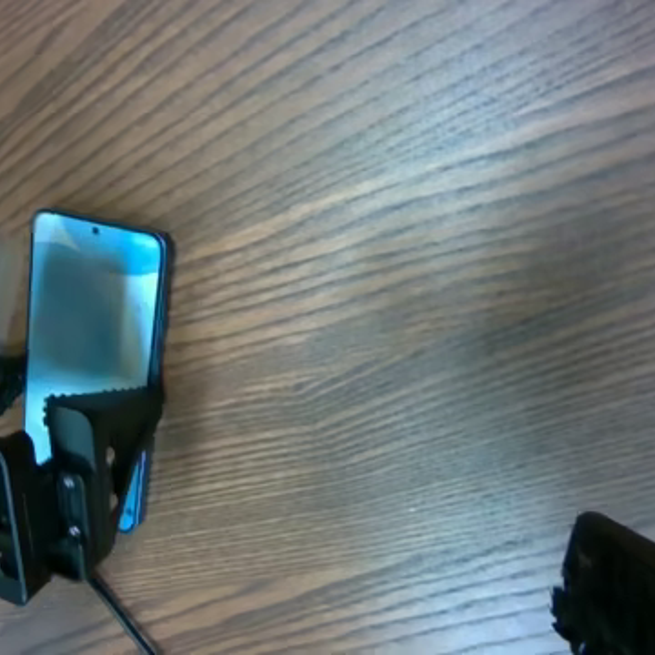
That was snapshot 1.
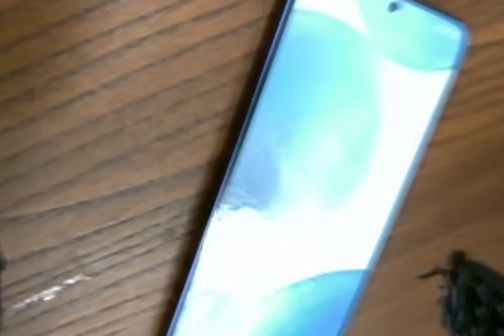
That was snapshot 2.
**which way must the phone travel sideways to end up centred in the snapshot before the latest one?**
right

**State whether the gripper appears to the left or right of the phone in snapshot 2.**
left

